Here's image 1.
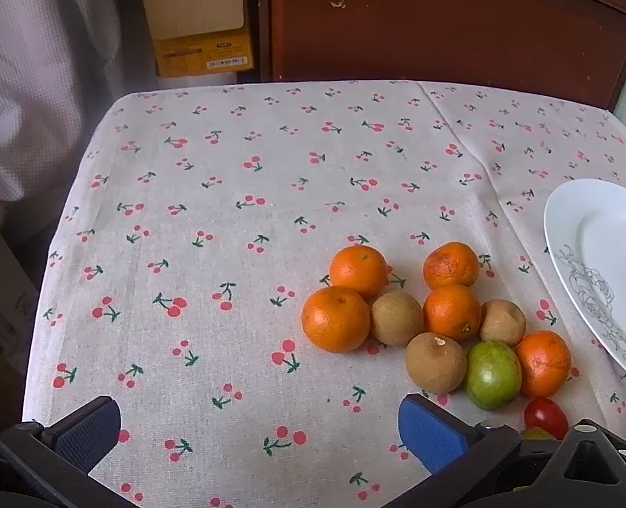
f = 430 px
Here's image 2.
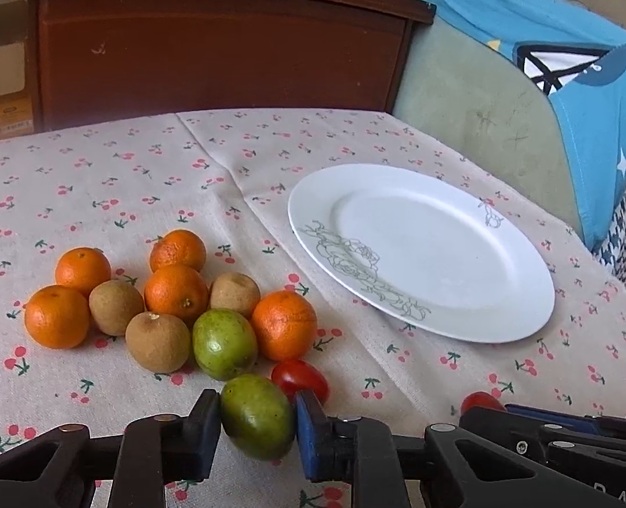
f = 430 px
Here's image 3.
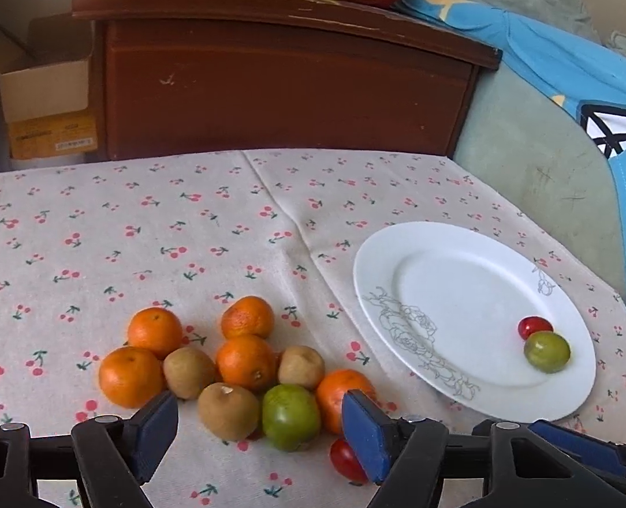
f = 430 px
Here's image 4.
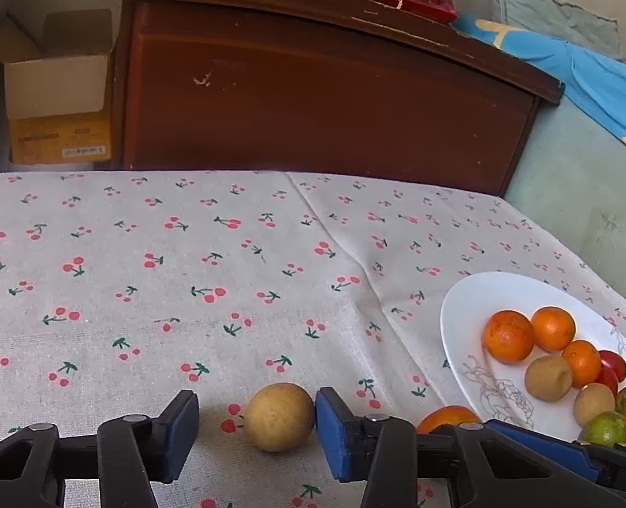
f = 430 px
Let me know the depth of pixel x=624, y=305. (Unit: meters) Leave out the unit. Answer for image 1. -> 0.231
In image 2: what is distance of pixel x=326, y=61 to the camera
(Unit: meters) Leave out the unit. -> 0.481
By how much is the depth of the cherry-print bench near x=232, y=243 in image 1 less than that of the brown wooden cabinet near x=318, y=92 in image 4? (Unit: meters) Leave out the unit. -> 0.120
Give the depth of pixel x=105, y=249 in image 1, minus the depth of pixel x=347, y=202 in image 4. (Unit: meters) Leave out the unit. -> -0.119
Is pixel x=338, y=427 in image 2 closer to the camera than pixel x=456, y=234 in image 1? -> Yes
